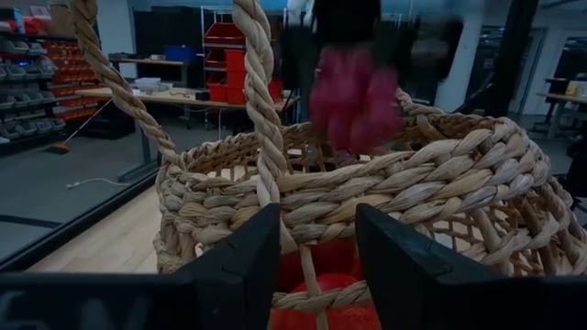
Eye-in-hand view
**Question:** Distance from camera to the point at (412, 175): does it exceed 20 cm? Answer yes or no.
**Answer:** no

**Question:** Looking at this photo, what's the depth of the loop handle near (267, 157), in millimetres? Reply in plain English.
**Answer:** The distance from the camera to the loop handle near (267, 157) is 126 mm.

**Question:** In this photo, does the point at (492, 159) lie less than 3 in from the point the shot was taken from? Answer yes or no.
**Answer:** no

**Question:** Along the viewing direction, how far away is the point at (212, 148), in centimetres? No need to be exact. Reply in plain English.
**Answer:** The point at (212, 148) lies at roughly 28 cm from the camera.

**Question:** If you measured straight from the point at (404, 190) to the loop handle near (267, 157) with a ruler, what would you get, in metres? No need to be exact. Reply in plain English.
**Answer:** The direct distance between the point at (404, 190) and the loop handle near (267, 157) works out to 0.06 m.

